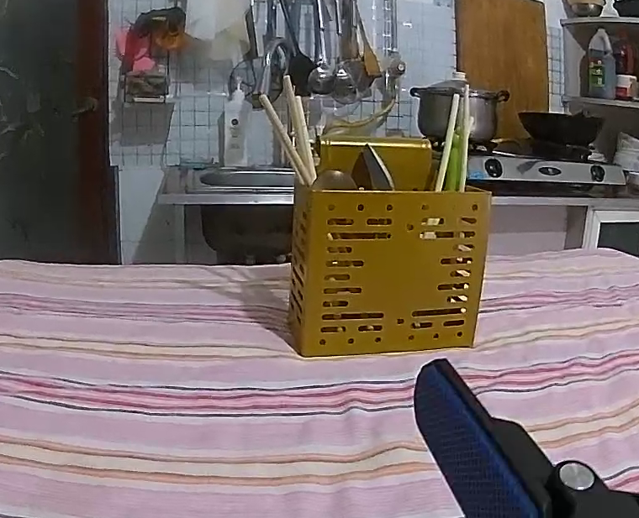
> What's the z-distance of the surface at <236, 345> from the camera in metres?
0.40 meters.
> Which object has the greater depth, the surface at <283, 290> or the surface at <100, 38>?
The surface at <100, 38>.
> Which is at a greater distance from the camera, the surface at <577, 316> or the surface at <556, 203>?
The surface at <556, 203>.
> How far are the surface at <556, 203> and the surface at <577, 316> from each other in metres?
0.96 meters.
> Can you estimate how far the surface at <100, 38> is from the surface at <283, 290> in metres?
1.35 meters.
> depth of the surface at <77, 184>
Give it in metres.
1.57 meters.
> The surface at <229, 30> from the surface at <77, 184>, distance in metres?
0.71 meters.
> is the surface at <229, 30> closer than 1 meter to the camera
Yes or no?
No.
